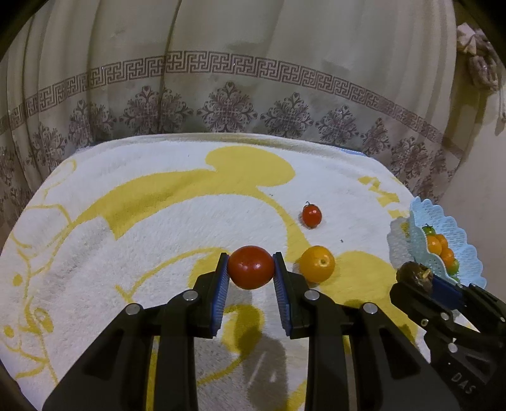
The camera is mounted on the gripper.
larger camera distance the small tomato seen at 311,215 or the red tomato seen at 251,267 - The small tomato.
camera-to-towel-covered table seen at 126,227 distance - 7 inches.
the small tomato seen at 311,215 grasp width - 1 inch.
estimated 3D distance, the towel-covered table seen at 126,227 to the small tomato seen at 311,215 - 9 inches.
